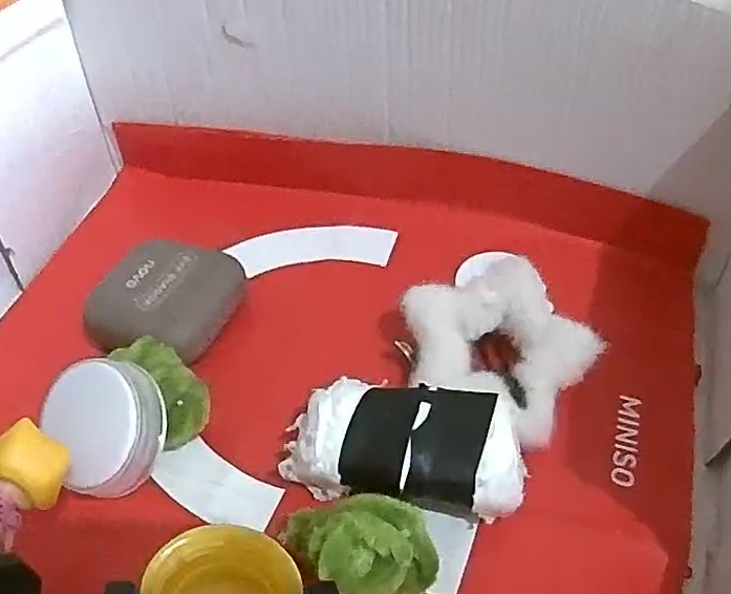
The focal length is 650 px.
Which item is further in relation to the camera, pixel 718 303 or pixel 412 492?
pixel 718 303

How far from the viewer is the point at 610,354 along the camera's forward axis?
21.3cm

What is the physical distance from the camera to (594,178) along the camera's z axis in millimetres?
233

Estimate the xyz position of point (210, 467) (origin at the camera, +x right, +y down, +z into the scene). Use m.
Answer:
(-0.045, 0.050, 0.180)

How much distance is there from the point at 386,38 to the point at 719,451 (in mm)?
178

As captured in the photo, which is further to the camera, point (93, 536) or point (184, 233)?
point (184, 233)

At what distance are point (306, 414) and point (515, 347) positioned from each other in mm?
70

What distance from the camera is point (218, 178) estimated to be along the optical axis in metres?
0.282

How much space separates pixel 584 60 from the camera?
207mm

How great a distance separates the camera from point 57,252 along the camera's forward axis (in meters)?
0.256

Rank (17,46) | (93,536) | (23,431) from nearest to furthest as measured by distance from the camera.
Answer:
(23,431) < (93,536) < (17,46)

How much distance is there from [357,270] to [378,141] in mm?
54

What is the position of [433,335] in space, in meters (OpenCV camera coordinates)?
(0.021, 0.011, 0.201)

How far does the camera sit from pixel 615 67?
204 mm

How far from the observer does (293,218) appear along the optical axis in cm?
26.3

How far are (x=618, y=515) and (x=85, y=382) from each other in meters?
0.156

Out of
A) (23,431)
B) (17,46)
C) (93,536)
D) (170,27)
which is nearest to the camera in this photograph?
(23,431)

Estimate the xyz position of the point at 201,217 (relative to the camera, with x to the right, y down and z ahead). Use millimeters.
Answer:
(-67, -34, 266)

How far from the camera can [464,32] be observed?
0.712 ft

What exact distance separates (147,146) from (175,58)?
0.048 metres

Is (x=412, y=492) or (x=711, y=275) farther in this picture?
(x=711, y=275)

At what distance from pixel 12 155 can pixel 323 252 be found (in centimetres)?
12.9

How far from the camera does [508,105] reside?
0.229 meters
